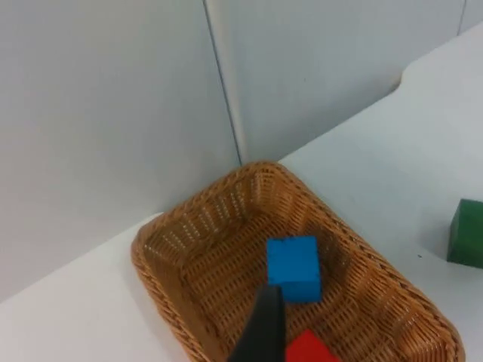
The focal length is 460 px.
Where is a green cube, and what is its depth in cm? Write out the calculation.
Pixel: (468, 233)
Edge pixels: (464, 199), (464, 265)
Apparent size = 265 - 199 = 66 px
Physical size ≈ 6.9 cm
Distance = focal length * physical size / apparent size = 460 * 6.9 / 66 = 48.1 cm
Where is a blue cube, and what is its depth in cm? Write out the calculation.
Pixel: (293, 267)
Edge pixels: (292, 237), (295, 302)
Apparent size = sqrt((295 - 292)^2 + (302 - 237)^2) = 65 px
Physical size ≈ 6.8 cm
Distance = focal length * physical size / apparent size = 460 * 6.8 / 65 = 48.1 cm
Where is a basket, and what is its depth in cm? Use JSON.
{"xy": [189, 250], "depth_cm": 52.9}
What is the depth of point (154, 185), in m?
0.563
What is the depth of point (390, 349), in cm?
43.9
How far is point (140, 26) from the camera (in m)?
0.422
